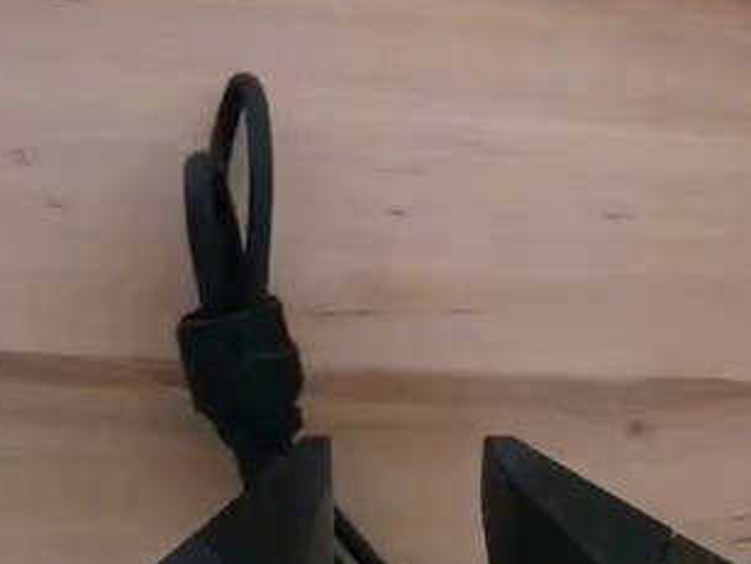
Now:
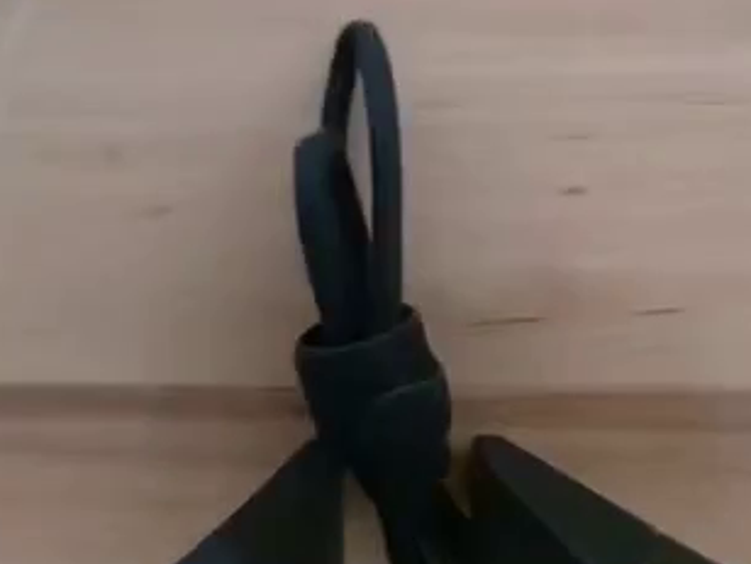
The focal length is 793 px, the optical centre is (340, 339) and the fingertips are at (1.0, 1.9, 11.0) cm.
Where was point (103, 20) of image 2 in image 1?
[19, 44]
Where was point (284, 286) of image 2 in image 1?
[163, 274]
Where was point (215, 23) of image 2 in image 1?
[116, 56]
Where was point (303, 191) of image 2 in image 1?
[191, 197]
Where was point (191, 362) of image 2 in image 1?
[69, 334]
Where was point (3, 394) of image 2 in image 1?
out of view
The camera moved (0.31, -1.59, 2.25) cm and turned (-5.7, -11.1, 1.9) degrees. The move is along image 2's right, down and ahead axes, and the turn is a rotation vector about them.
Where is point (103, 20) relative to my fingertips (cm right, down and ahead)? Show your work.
Match in image 1: (19, 44)
Lens distortion: small
Without the rotation = (19, 44) rotated by (5.7, 11.1, -1.9) degrees = (167, -21)
Parallax in x = 167 − 103 = 64 px
Pixels from centre = 167 − 340 = -173 px
Depth = (focal length × move right − pixels from centre × move ahead) ÷ parallax = (793 × 0.31 − (-173) × 2.25) ÷ 64 = (245.83 − (-389.25)) ÷ 64 = 635.08 ÷ 64 = 9.9 cm
Right of the camera = (x − centre x) × depth ÷ focal length = (103 − 340) × 9.9 ÷ 793 = -3.0 cm
Down from the camera = (y − centre y) × depth ÷ focal length = (20 − 339) × 9.9 ÷ 793 = -4.0 cm
From the fingertips = (right, down, depth) − fingertips = (-3.0, -4.0, 9.9) − (1.0, 1.9, 11.0) = (-4.0, -5.9, -1.1) cm
Is that point where the fingertips would close? no
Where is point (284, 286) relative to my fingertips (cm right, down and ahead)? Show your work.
Match in image 1: (163, 274)
Lens distortion: small
Without the rotation = (163, 274) rotated by (5.7, 11.1, -1.9) degrees = (315, 199)
Parallax in y = 199 − 286 = -87 px
Pixels from centre = 199 − 339 = -140 px
Depth = (focal length × move down − pixels from centre × move ahead) ÷ parallax = (793 × (-1.59) − (-140) × 2.25) ÷ (-87) = (-1260.87 − (-315)) ÷ (-87) = -945.87 ÷ (-87) = 10.9 cm
Right of the camera = (x − centre x) × depth ÷ focal length = (284 − 340) × 10.9 ÷ 793 = -0.8 cm
Down from the camera = (y − centre y) × depth ÷ focal length = (286 − 339) × 10.9 ÷ 793 = -0.7 cm
From the fingertips = (right, down, depth) − fingertips = (-0.8, -0.7, 10.9) − (1.0, 1.9, 11.0) = (-1.8, -2.6, -0.1) cm
Is that point where the fingertips would close? no
